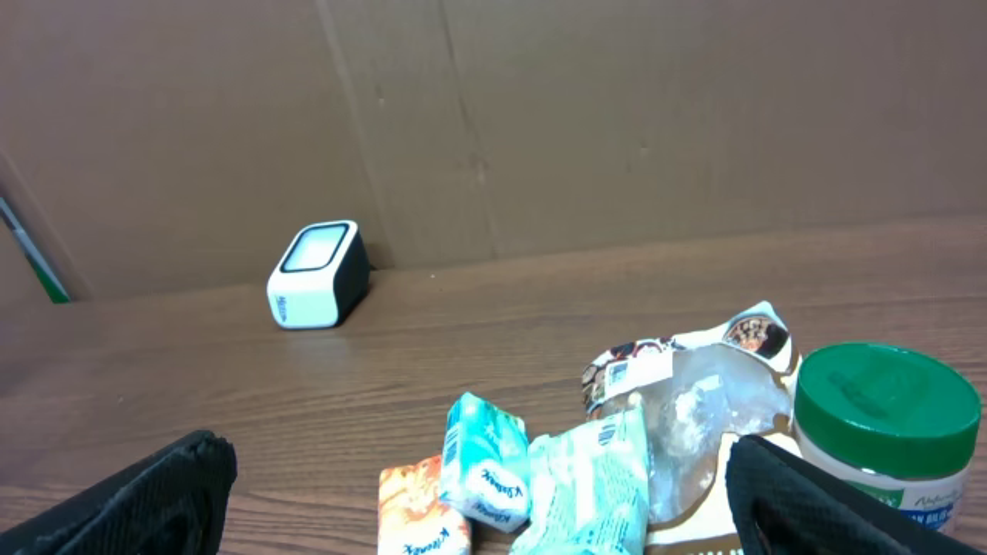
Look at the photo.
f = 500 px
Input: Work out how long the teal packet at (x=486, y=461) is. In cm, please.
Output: 7
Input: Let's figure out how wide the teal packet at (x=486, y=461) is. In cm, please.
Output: 5
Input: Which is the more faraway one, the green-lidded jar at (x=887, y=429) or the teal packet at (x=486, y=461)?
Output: teal packet
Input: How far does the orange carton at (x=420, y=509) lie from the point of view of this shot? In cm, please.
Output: 28
